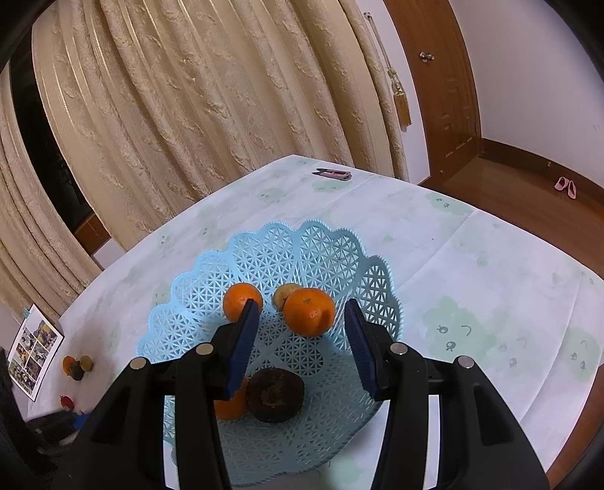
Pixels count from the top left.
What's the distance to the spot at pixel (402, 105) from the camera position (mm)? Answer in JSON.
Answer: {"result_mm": 949}
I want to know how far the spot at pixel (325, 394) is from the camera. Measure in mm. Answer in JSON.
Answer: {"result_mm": 132}
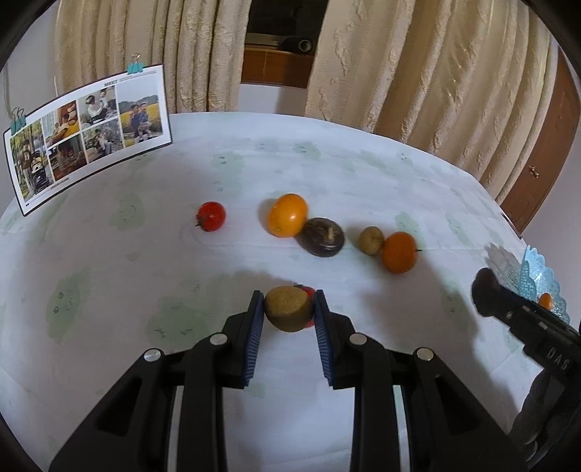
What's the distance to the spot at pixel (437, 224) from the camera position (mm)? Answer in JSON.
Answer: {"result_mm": 281}
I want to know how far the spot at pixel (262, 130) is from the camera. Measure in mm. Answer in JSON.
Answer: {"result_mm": 362}
